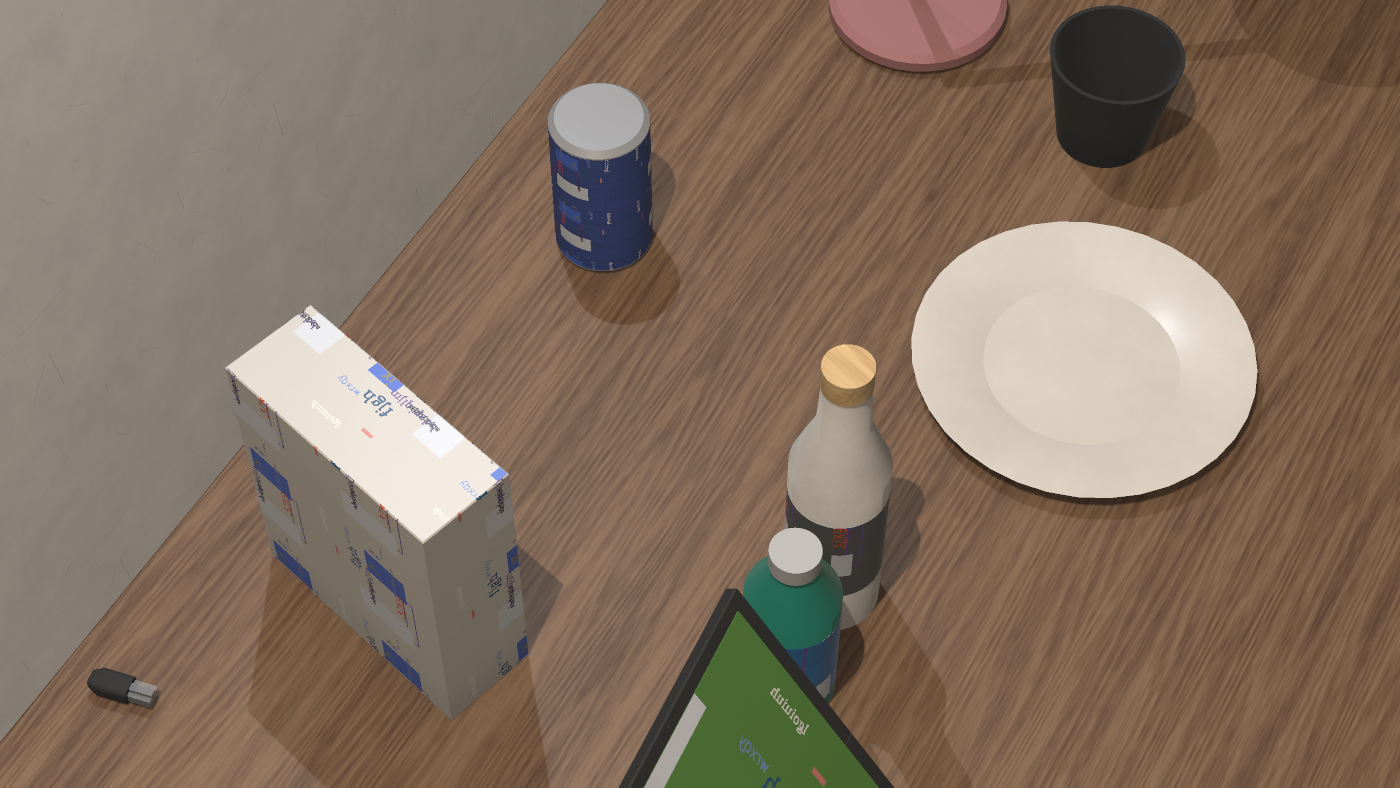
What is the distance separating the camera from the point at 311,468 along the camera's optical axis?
1406mm

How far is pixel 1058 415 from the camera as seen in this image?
1.630 m

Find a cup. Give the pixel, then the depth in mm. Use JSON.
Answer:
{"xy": [1115, 71], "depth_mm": 1772}

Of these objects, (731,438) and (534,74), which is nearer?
(731,438)

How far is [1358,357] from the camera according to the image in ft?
5.454

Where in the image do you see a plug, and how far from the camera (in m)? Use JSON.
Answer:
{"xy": [122, 687], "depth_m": 1.501}

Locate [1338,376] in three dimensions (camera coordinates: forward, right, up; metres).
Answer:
(1.653, 0.418, 0.011)

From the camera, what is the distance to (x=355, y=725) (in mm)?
1501

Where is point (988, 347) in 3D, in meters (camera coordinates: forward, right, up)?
(1.662, 0.190, 0.031)

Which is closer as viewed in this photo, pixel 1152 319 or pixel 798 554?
pixel 798 554

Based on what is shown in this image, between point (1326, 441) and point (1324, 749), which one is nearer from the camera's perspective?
point (1324, 749)

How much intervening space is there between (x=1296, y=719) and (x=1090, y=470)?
0.203 meters

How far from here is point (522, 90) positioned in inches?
104.59

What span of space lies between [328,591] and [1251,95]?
75.2 centimetres

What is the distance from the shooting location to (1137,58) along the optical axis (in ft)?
5.766

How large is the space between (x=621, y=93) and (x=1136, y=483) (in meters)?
0.413

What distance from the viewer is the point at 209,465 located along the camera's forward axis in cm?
236.8

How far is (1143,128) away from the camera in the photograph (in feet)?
5.647

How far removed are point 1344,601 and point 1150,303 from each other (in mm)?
247
